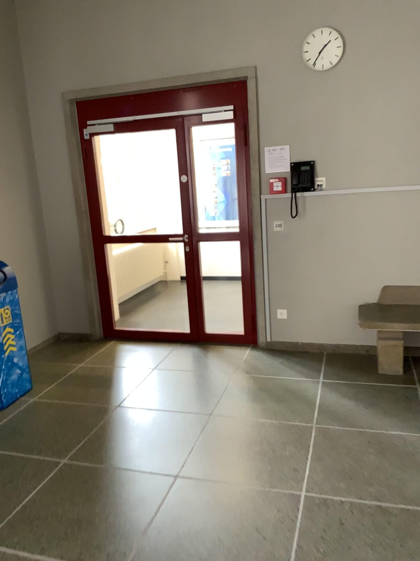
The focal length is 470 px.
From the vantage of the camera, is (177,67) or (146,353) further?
(146,353)

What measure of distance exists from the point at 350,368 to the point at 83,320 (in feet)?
8.99

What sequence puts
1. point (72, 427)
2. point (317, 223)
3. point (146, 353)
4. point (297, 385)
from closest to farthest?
point (72, 427), point (297, 385), point (317, 223), point (146, 353)

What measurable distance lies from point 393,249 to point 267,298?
117 cm

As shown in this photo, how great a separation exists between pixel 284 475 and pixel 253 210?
7.71 ft

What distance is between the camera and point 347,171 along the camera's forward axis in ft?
12.7

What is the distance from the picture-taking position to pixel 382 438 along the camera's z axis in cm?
282

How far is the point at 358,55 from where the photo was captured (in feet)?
12.0

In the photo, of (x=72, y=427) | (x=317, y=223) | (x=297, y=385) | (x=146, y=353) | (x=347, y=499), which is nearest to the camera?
(x=347, y=499)

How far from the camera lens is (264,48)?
3855mm

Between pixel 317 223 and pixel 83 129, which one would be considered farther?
pixel 83 129

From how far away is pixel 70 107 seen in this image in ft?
14.8

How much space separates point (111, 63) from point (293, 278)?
256 centimetres

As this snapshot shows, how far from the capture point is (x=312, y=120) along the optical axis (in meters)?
3.87

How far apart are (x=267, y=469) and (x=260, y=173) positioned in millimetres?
2469

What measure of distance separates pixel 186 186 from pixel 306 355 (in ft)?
6.20

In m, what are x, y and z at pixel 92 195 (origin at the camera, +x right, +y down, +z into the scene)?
(-1.18, -0.79, 4.70)

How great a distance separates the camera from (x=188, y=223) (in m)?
4.47

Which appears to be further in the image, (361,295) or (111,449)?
(361,295)

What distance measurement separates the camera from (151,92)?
13.9 ft

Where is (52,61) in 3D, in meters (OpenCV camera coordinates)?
(-1.49, -2.02, 4.45)

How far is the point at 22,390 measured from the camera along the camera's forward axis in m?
3.66

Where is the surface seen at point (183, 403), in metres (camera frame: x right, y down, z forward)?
(-0.19, 0.94, 3.43)
